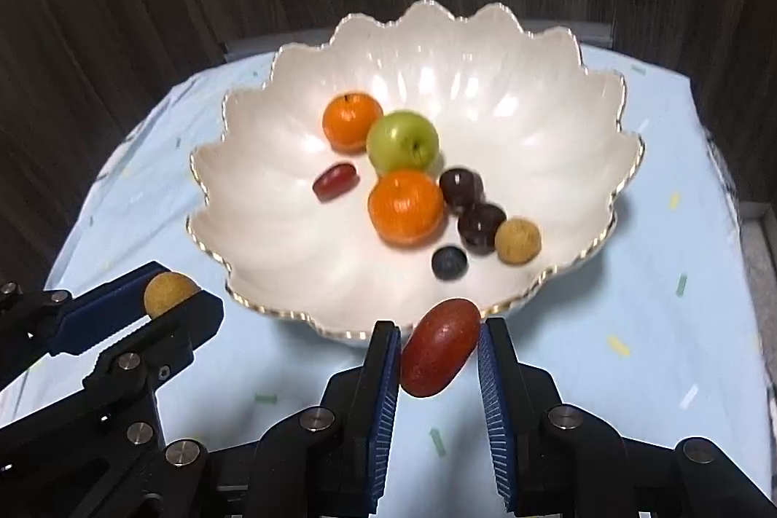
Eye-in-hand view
**Question:** If a robot cleared objects in order of distance from the camera, farthest first, would the green apple be cleared before the red oval fruit at (x=445, y=336)?
**Answer:** yes

**Question:** Does the green apple fall short of being as far from the camera as the red oval fruit at (x=445, y=336)?
**Answer:** no

**Question:** If the image were mirrored left to right before planning, on which side, right or left, would the white scalloped bowl at (x=514, y=106) appear?
**Answer:** left

